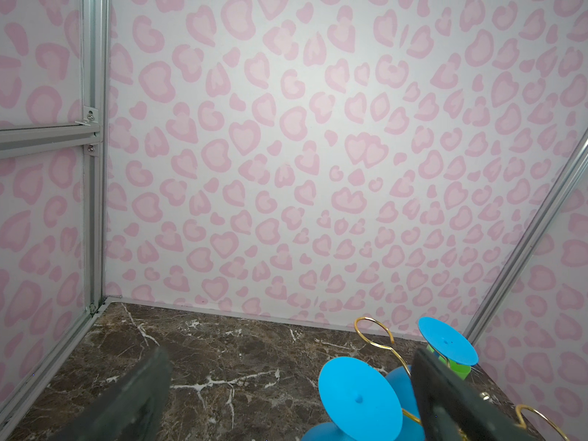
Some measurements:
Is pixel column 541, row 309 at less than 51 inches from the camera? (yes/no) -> yes
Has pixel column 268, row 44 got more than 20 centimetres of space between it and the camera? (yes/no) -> yes
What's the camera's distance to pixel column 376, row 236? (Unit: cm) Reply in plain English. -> Measured from the camera, pixel column 376, row 236 is 72.5 centimetres away.
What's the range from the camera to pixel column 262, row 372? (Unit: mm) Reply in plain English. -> Relative to the camera, pixel column 262, row 372 sits at a depth of 566 millimetres.
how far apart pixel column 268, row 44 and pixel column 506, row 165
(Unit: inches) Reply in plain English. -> Pixel column 506, row 165 lies at a distance from pixel column 268, row 44 of about 28.0 inches.
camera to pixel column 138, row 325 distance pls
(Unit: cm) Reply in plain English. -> Along the camera's viewing axis, pixel column 138, row 325 is 57.9 centimetres out.
